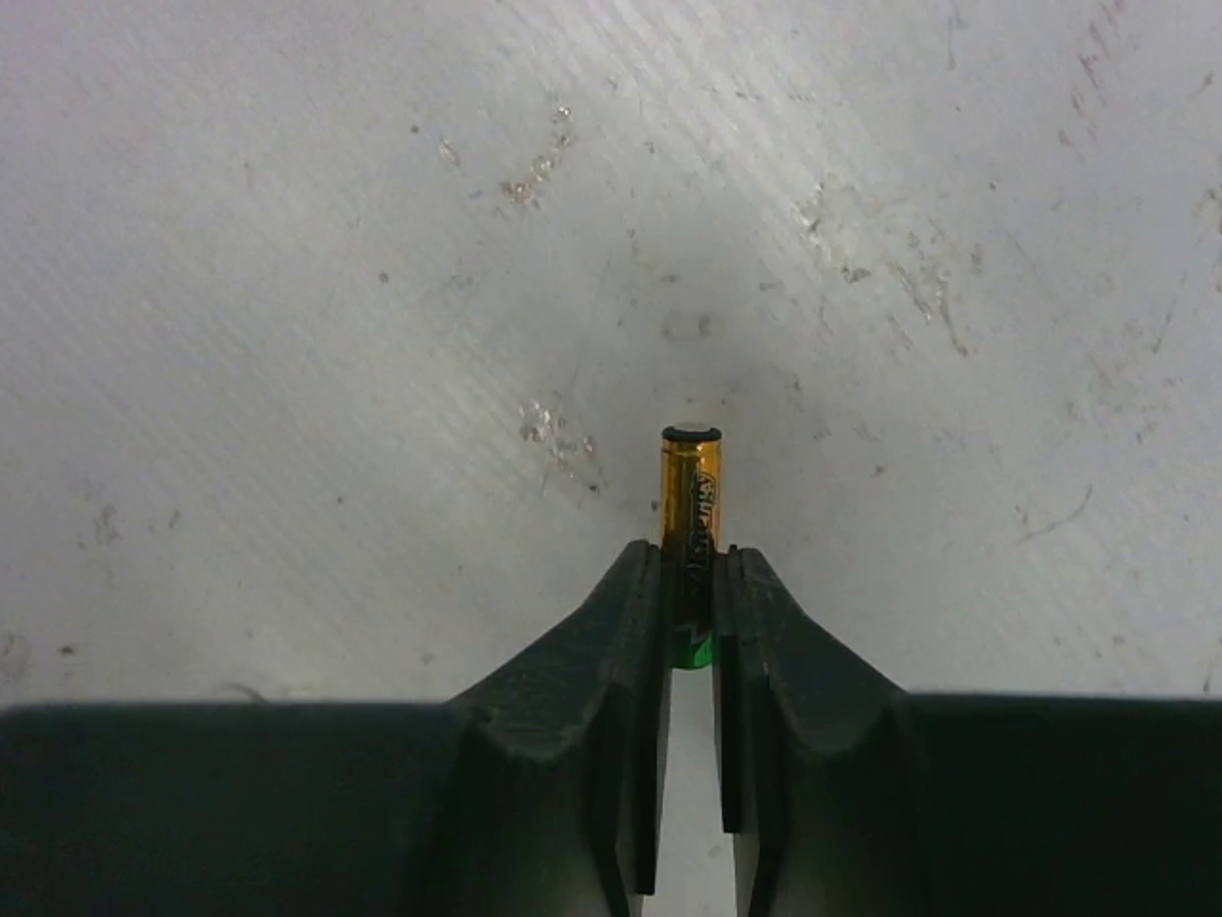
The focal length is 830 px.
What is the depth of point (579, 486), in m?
0.162
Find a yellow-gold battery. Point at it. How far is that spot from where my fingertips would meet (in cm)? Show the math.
Where the fingertips would meet: pixel (691, 559), depth ≈ 14.9 cm
Yellow-gold battery: pixel (688, 533), depth ≈ 13.8 cm
Ahead = object depth − fingertip depth = 13.8 − 14.9 = -1.1 cm
Right of the fingertips ≈ 0.0 cm
Down from the fingertips ≈ -0.5 cm
Distance = √(ahead² + right² + down²) = √((-1.1)² + 0.0² + (-0.5)²) = 1.2 cm
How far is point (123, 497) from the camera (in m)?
0.160
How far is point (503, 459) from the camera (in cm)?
16.1
